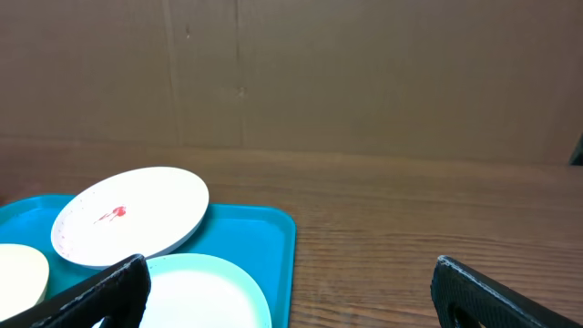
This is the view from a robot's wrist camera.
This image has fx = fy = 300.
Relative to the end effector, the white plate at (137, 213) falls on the left.
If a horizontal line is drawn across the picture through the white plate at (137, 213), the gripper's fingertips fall below it.
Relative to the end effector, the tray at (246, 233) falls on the left.
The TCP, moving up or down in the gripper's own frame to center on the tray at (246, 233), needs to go 6.8 in down.
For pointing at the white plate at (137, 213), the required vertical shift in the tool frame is down.
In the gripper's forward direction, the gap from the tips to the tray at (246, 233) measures 9.5 in.
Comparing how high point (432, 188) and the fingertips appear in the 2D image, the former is higher.
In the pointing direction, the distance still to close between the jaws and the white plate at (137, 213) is 10.5 in.
